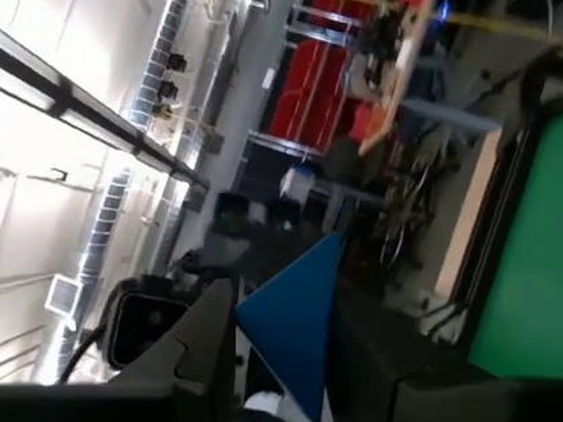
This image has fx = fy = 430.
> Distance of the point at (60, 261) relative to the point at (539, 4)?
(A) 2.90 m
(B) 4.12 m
B
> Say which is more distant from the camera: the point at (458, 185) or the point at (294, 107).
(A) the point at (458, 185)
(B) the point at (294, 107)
B
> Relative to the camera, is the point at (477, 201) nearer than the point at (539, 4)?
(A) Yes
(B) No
A
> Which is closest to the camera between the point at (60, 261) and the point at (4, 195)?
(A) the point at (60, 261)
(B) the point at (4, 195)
B
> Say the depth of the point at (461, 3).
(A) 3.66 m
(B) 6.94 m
A
